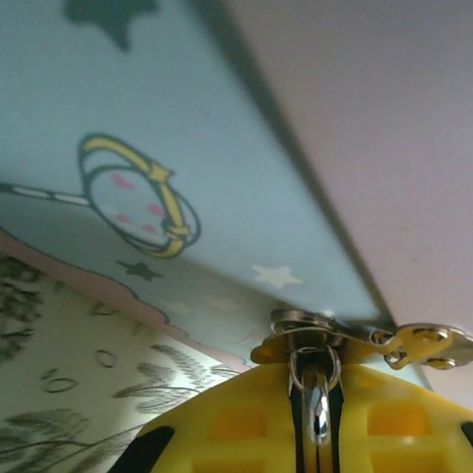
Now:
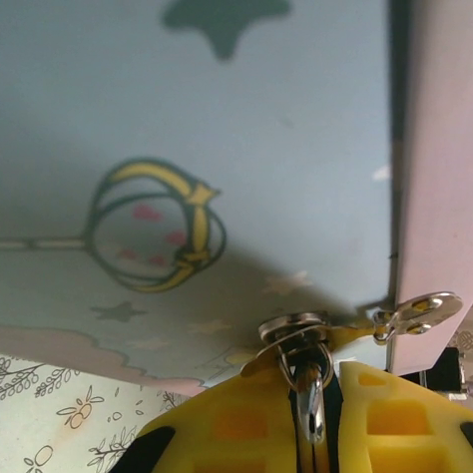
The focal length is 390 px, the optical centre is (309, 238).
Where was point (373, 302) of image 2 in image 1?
moved
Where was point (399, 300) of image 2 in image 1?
moved
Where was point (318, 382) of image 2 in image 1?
moved
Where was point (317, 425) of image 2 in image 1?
moved
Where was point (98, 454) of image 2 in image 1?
out of view
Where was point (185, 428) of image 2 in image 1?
on the gripper
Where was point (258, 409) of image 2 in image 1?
on the gripper
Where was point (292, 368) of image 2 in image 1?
on the gripper
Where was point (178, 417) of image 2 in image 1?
on the gripper
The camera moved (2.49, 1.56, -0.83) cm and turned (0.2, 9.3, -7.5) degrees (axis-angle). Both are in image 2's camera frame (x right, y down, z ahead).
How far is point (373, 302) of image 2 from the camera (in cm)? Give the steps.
Match in image 1: it moved, so can't triangulate
Depth ≈ 6.9 cm
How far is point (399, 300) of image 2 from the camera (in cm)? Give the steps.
Match in image 1: it moved, so can't triangulate
Depth ≈ 6.9 cm
